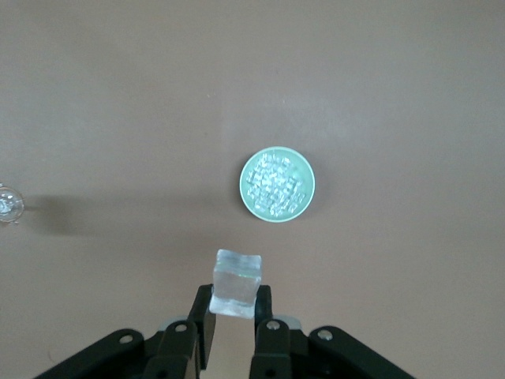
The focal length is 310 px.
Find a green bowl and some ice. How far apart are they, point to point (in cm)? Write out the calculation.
Green bowl: pixel (278, 181), depth ≈ 57.4 cm
Ice: pixel (237, 272), depth ≈ 15.0 cm
Difference across the image ≈ 7.8 cm
Depth difference = 57.4 - 15.0 = 42.4 cm
Distance = √(difference across the image² + depth difference²) = √(7.8² + 42.4²) = 43.1 cm
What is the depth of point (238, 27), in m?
0.56
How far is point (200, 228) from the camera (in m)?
0.61
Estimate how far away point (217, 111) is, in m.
0.58
